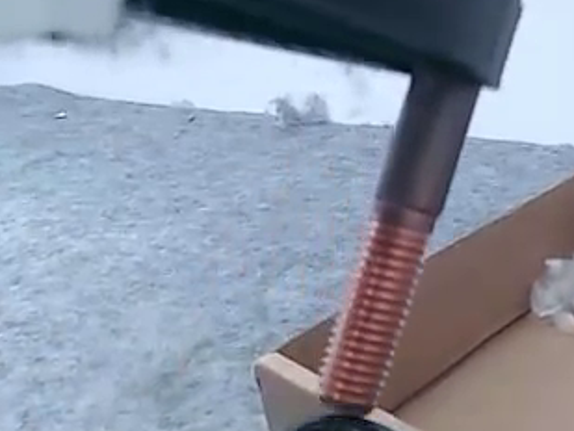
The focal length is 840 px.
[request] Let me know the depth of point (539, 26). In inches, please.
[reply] 15.5 in
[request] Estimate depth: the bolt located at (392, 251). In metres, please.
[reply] 0.099 m
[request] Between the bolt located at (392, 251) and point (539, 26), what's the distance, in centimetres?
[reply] 32.5 cm
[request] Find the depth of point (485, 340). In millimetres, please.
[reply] 247 mm
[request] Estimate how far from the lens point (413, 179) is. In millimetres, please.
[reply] 97 mm
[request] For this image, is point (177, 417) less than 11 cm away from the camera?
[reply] no
